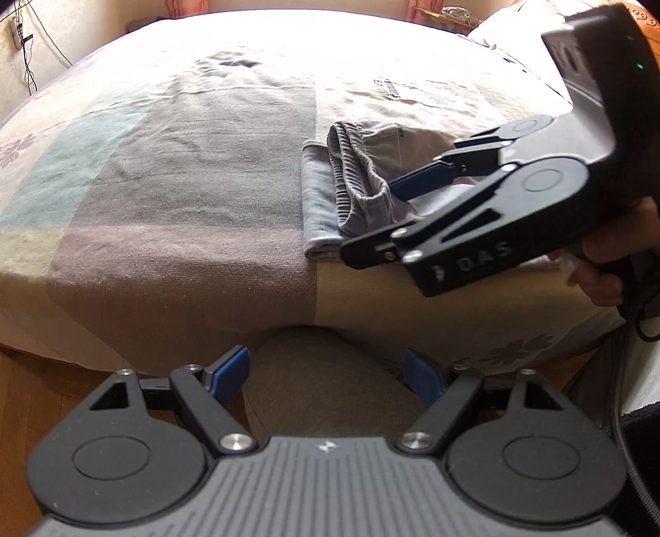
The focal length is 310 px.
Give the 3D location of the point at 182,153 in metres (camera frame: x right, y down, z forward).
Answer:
(-0.149, -0.129, 0.273)

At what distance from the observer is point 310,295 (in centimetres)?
21.1

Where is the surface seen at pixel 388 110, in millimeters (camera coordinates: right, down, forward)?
(82, -224, 361)

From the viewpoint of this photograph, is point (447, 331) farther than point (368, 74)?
No

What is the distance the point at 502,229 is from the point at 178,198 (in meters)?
0.248

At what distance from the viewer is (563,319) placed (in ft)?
0.865

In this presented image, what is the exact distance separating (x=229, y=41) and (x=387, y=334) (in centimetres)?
74.4

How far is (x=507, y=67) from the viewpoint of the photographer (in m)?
0.808

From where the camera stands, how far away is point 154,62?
46.6 centimetres

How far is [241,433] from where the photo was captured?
6.6cm

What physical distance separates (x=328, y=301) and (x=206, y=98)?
0.339 meters

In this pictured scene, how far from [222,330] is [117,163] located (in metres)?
0.231

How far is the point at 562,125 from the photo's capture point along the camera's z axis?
11.3 cm

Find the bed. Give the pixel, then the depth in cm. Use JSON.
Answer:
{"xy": [185, 165], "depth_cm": 26.5}

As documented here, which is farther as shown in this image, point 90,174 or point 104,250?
point 90,174

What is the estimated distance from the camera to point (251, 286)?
206mm

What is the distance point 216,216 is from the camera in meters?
0.234
